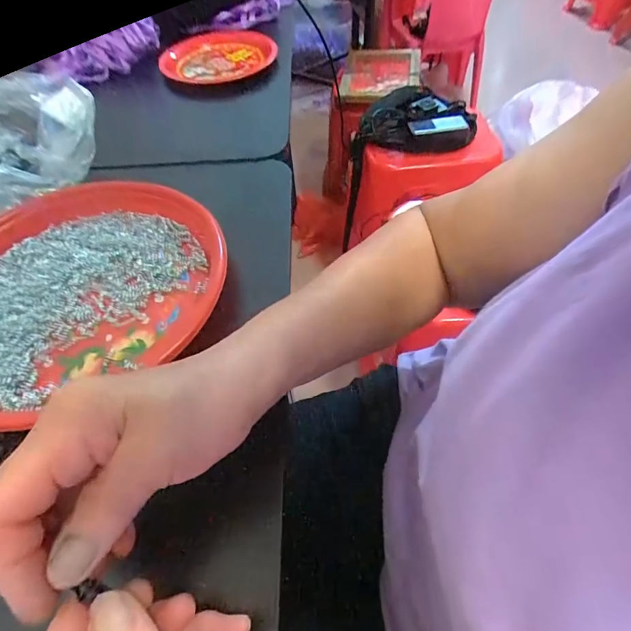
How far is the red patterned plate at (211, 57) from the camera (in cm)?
56.0
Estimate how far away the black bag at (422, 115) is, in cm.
94.7
